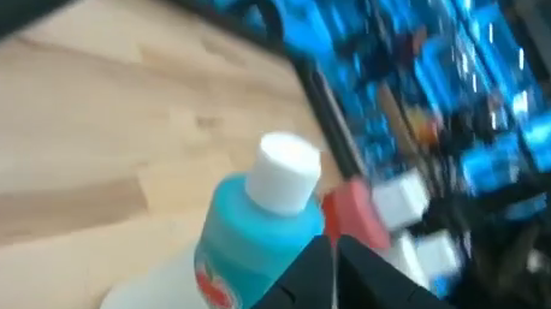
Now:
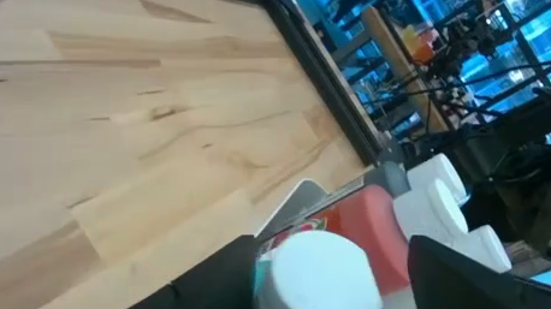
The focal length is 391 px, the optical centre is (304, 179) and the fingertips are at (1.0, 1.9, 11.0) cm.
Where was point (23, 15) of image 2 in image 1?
[119, 27]
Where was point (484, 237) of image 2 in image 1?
[439, 243]
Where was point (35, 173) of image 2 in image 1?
[117, 137]
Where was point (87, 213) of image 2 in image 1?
[145, 175]
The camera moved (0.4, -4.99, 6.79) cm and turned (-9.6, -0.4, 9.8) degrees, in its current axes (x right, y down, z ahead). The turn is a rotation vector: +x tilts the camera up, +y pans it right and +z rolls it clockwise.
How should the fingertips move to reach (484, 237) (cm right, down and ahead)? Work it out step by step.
In image 1: (439, 243)
Lens distortion: small
Without the rotation = (439, 243) rotated by (9.6, 0.4, -9.8) degrees = (444, 153)
Parallax in y = 153 - 237 = -84 px
Pixels from centre = 153 - 179 = -26 px
Depth = (focal length · move down - pixels from centre · move ahead) / parallax = (391 · (-4.99) - (-26) · 6.79) / (-84) = (-1951.09 - (-176.54)) / (-84) = -1774.55 / (-84) = 21.1 cm
Right of the camera = (x - centre x) · depth / focal length = (484 - 304) · 21.1 / 391 = 9.7 cm
Down from the camera = (y - centre y) · depth / focal length = (237 - 179) · 21.1 / 391 = 3.1 cm
Offset = (right, down, depth) - fingertips = (9.7, 3.1, 21.1) - (1.0, 1.9, 11.0) = (8.7, 1.2, 10.1) cm
Between the fingers? no
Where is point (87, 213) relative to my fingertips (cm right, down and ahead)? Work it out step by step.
In image 1: (145, 175)
Lens distortion: small
Without the rotation = (145, 175) rotated by (9.6, 0.4, -9.8) degrees = (143, 137)
Parallax in y = 137 - 213 = -76 px
Pixels from centre = 137 - 179 = -42 px
Depth = (focal length · move down - pixels from centre · move ahead) / parallax = (391 · (-4.99) - (-42) · 6.79) / (-76) = (-1951.09 - (-285.18)) / (-76) = -1665.91 / (-76) = 21.9 cm
Right of the camera = (x - centre x) · depth / focal length = (87 - 304) · 21.9 / 391 = -12.2 cm
Down from the camera = (y - centre y) · depth / focal length = (213 - 179) · 21.9 / 391 = 1.9 cm
Offset = (right, down, depth) - fingertips = (-12.2, 1.9, 21.9) - (1.0, 1.9, 11.0) = (-13.2, 0.0, 10.9) cm
Between the fingers? no
